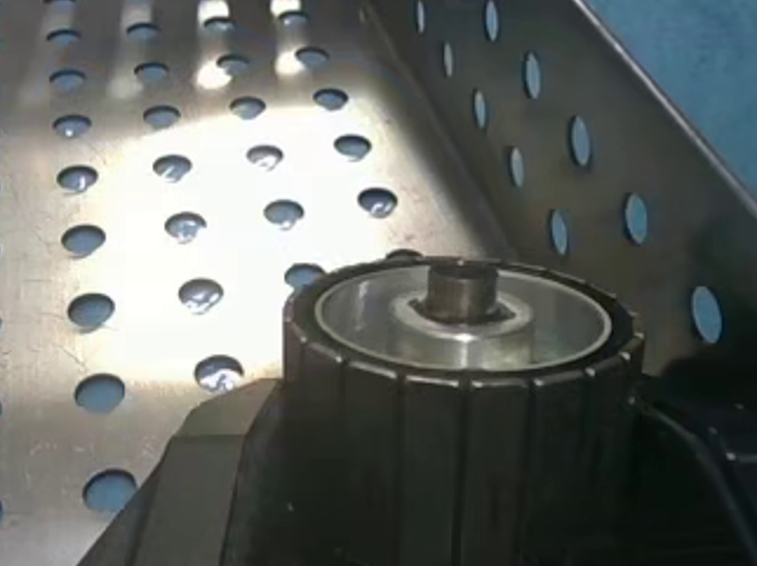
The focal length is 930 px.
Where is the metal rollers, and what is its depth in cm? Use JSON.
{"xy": [459, 412], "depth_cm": 9.0}
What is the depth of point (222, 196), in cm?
15.9
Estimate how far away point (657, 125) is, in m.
0.113
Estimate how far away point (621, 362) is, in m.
0.093
